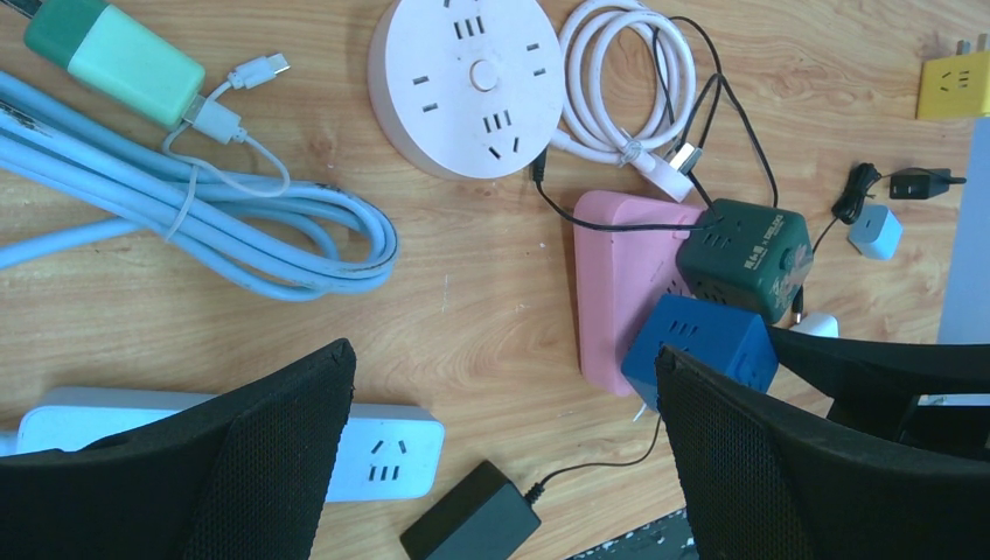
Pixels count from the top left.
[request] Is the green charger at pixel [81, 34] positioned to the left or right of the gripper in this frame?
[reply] Left, as far as I can tell.
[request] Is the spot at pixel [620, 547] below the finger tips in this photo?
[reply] Yes.
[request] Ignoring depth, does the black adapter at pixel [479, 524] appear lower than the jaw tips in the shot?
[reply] Yes.
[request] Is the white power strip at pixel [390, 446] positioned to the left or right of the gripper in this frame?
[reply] Left, as far as I can tell.
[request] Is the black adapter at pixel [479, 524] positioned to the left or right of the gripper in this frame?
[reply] Left, as far as I can tell.
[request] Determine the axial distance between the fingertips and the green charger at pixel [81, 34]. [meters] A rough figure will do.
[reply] 0.08 meters along the approach axis.
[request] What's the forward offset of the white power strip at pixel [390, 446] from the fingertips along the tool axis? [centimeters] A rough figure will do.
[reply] The white power strip at pixel [390, 446]: 2 centimeters.
